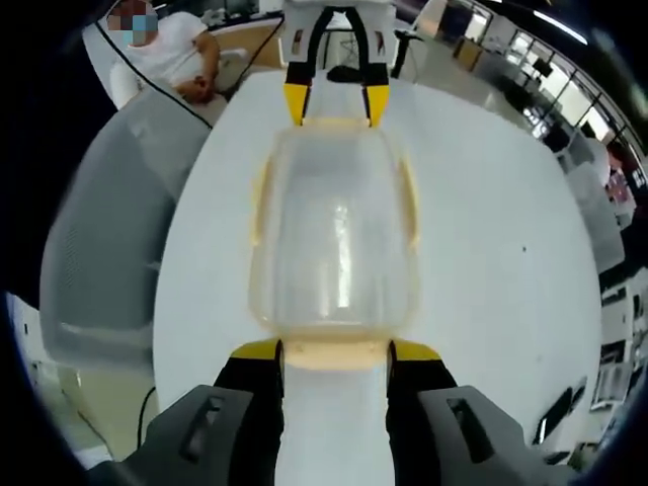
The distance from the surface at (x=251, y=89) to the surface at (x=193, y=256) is 0.407 m.
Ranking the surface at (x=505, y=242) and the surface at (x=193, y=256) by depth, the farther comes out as the surface at (x=505, y=242).
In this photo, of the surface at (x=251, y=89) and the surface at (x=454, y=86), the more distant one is the surface at (x=454, y=86).
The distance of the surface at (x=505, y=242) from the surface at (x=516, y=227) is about 0.062 m.
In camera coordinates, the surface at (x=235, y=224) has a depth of 0.252 m.
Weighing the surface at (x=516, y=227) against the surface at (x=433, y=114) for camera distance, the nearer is the surface at (x=516, y=227).
